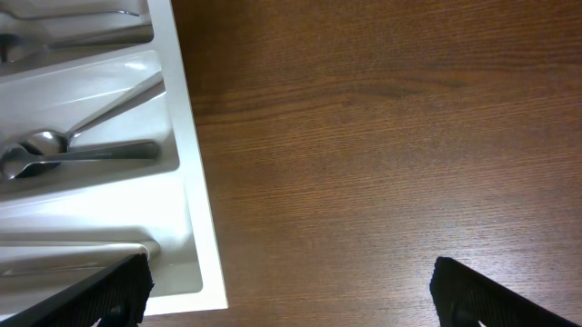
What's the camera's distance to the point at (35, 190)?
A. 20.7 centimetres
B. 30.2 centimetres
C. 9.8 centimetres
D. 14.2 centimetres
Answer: B. 30.2 centimetres
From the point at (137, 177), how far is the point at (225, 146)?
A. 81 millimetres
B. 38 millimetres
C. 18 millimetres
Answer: A. 81 millimetres
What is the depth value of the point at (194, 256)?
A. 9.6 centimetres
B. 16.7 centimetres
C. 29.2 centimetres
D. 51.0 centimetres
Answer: C. 29.2 centimetres
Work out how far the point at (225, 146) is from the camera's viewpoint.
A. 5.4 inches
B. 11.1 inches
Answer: B. 11.1 inches
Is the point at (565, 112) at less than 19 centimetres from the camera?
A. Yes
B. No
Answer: B. No
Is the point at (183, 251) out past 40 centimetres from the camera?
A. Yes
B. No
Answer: B. No
